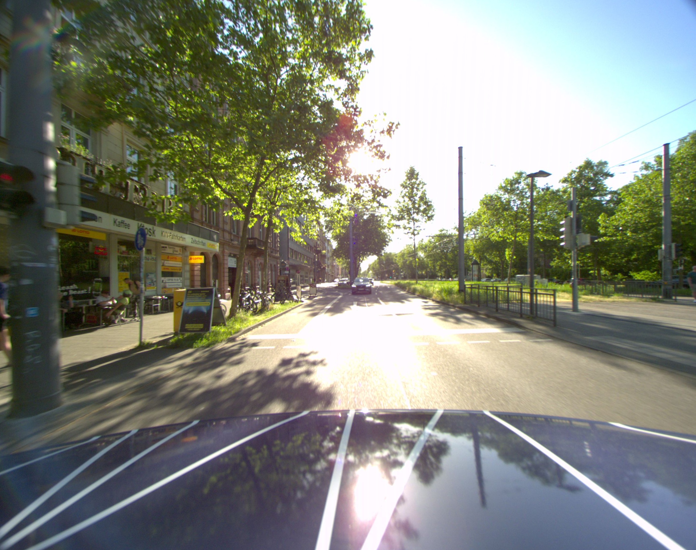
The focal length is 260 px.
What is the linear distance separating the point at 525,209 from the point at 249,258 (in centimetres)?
2677

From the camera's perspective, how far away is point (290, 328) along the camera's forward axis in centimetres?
902

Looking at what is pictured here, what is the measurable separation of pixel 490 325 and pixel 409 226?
23.3 metres

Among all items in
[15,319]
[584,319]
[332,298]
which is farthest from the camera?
[332,298]

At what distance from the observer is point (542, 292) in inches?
800

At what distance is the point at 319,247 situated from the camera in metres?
68.7

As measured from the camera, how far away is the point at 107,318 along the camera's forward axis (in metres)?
8.65

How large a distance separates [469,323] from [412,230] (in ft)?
59.3

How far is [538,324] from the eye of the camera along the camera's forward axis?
733cm

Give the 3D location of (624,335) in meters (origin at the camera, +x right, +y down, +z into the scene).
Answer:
(7.28, 1.59, 6.66)

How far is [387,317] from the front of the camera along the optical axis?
39.6ft

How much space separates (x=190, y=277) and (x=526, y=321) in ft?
54.7

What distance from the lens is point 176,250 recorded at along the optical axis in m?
14.3

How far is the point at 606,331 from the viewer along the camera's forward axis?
23.3 feet

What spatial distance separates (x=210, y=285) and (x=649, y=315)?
22187 millimetres

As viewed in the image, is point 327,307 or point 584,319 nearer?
point 584,319

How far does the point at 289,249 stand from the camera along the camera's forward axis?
3845cm

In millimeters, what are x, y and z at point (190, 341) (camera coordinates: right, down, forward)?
(-4250, 1790, 7077)

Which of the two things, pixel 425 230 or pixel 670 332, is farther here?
pixel 425 230

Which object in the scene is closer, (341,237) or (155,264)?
(155,264)

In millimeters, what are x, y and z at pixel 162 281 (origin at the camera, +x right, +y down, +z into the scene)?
(-9290, 337, 13219)

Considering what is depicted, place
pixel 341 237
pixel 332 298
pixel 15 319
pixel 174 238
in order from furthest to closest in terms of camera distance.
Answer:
pixel 341 237, pixel 332 298, pixel 174 238, pixel 15 319

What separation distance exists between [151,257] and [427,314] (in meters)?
13.6
